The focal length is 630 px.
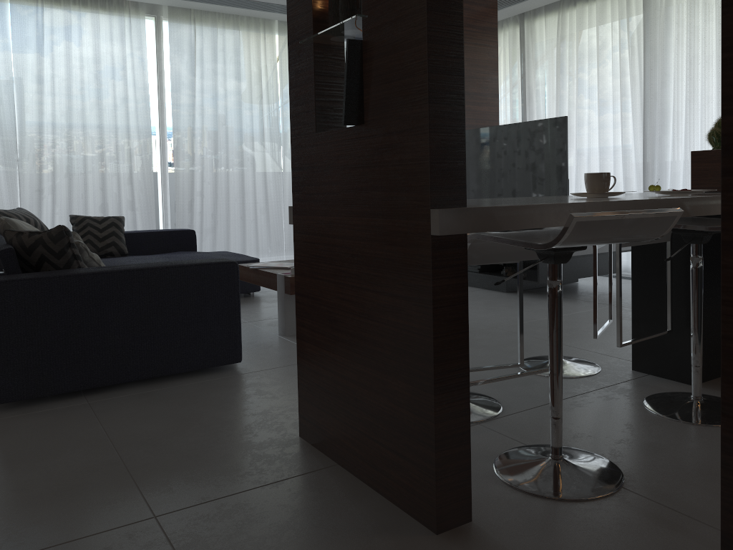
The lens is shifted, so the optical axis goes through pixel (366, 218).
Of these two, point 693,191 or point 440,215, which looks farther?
point 693,191

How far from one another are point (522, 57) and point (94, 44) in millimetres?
4143

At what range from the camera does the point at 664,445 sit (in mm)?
1941

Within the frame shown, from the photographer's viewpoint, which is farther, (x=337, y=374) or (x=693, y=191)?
(x=693, y=191)

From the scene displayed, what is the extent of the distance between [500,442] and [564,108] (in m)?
4.75

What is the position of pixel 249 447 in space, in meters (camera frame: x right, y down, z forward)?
(-0.37, 0.73, 2.00)

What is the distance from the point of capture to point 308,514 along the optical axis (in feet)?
5.18

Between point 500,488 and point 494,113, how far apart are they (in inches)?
180

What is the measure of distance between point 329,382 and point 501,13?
17.7ft

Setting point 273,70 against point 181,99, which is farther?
point 273,70

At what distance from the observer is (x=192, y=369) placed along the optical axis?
2773 mm

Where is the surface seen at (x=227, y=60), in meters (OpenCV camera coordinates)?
(-1.38, -1.56, 6.26)

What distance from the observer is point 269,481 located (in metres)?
1.76

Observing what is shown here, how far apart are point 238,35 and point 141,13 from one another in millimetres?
916

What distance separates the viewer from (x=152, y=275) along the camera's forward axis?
2673mm

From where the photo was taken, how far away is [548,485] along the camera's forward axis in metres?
1.68

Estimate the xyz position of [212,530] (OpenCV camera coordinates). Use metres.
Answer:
(-0.37, 0.75, 1.52)

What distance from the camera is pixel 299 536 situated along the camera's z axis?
148cm

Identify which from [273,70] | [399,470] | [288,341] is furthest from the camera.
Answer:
[273,70]

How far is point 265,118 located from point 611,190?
3.43 m

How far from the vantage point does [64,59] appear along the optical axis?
5.48 m

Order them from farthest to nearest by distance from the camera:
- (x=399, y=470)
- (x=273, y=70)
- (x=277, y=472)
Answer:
(x=273, y=70), (x=277, y=472), (x=399, y=470)

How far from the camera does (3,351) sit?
2.39 metres
